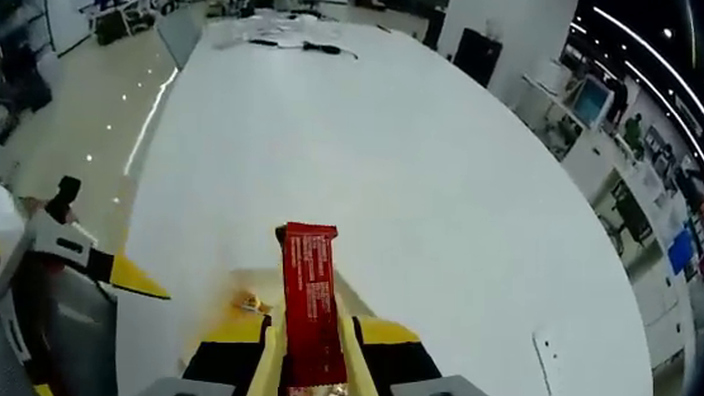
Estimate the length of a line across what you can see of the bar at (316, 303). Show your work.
True span ≈ 2.6 cm
Endpoints: (285, 305), (336, 302)
Apparent span = sqrt((336 - 285)^2 + (305 - 302)^2) = 51 px
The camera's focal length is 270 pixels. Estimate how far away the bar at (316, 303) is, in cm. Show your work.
Depth = focal length * true span / apparent span = 270 * 2.6 / 51 = 13.8 cm
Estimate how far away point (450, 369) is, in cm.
25.0
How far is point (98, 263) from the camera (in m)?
0.148
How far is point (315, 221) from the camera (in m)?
0.380
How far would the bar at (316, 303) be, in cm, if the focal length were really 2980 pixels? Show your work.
Depth = focal length * true span / apparent span = 2980 * 2.6 / 51 = 151.9 cm
